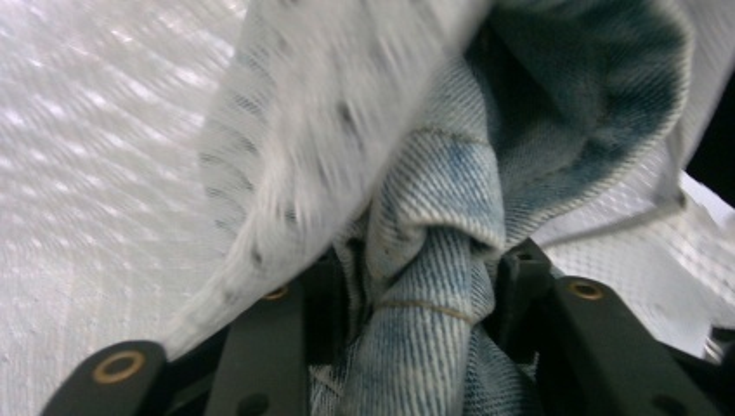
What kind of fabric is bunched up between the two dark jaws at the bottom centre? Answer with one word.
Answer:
Denim
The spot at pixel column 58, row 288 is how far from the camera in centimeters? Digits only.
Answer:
16.2
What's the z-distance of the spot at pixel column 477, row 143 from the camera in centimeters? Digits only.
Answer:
6.8
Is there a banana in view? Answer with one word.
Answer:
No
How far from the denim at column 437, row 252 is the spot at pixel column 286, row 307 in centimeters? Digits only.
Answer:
2.8
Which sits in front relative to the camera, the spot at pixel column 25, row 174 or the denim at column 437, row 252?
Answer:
denim at column 437, row 252
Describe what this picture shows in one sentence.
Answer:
A black gripper holds bunched blue denim and a piece of thin white dotted material above a pale, textured surface.
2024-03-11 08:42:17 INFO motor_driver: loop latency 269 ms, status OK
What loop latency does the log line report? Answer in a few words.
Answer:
269 ms
